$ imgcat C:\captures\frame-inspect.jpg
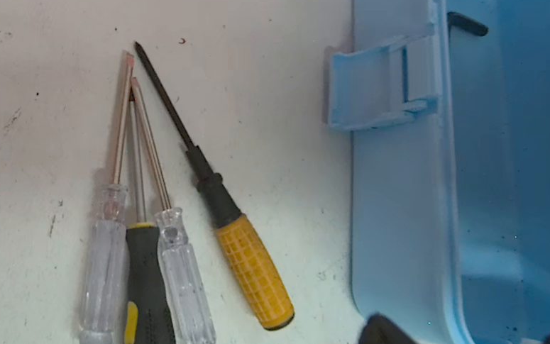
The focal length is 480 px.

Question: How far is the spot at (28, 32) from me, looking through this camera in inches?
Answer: roughly 9.0 inches

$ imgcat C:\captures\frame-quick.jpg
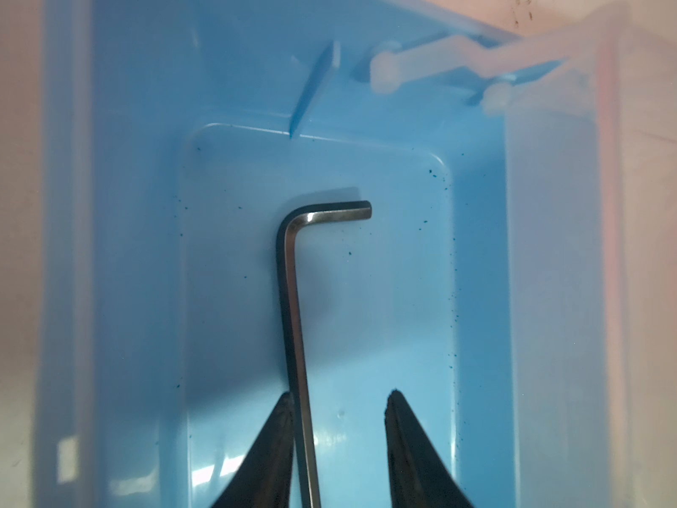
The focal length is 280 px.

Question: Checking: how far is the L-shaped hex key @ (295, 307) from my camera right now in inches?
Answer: roughly 5.0 inches

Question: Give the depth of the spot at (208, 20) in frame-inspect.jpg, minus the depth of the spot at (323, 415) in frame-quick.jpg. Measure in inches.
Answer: 6.4 inches

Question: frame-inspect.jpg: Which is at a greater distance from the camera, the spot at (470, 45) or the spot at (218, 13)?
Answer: the spot at (470, 45)

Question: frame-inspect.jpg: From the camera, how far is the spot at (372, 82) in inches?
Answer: roughly 12.6 inches

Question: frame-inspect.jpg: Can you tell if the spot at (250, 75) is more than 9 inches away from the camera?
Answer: yep

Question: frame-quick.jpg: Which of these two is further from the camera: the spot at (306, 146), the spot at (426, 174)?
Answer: the spot at (426, 174)

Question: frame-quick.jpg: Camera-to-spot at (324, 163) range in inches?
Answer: roughly 5.3 inches

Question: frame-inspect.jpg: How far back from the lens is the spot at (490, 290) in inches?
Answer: roughly 15.5 inches

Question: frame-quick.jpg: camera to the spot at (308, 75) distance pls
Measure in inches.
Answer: roughly 3.6 inches

